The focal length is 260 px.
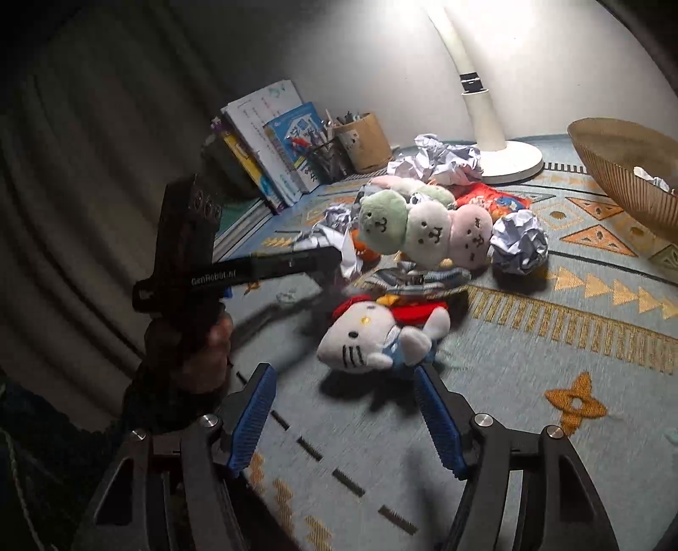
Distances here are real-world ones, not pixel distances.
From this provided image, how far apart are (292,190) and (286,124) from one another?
0.169 meters

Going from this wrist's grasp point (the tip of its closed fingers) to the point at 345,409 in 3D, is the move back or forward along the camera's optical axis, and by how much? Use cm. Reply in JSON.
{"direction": "forward", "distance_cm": 4.6}

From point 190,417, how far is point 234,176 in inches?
25.37

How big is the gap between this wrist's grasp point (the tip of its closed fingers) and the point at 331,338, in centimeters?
4.0

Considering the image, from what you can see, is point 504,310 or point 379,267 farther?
point 379,267

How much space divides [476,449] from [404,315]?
0.109 m

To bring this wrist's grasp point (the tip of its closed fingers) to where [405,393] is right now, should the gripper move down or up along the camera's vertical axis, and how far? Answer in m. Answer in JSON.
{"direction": "down", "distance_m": 0.025}

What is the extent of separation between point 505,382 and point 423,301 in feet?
0.255

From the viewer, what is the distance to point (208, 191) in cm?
20.4

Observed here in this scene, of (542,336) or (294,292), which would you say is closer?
(542,336)

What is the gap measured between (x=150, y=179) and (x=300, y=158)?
1.451ft

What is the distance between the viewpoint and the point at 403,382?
169 mm

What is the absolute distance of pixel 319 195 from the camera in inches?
21.84

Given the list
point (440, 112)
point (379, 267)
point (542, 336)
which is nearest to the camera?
point (542, 336)

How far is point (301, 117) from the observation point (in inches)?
20.36

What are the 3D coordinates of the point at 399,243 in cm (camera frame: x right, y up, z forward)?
(4.5, 4.5, 19.8)

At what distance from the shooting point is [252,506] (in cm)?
14.3

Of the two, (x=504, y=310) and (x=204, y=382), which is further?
(x=204, y=382)

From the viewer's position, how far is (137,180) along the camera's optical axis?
50.4cm

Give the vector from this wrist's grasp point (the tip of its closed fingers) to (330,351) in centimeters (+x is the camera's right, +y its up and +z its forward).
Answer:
(-0.8, 0.4, 3.6)

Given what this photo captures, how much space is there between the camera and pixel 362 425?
0.524ft

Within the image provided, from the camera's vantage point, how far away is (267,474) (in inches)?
6.32

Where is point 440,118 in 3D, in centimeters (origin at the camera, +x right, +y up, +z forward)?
(19.0, 35.4, 38.9)

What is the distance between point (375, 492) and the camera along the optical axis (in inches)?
4.85

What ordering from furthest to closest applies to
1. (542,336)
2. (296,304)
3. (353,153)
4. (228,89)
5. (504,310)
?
(228,89) → (353,153) → (296,304) → (504,310) → (542,336)

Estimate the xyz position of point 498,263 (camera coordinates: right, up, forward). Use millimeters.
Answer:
(122, 29, 178)

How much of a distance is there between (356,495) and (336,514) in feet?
0.061
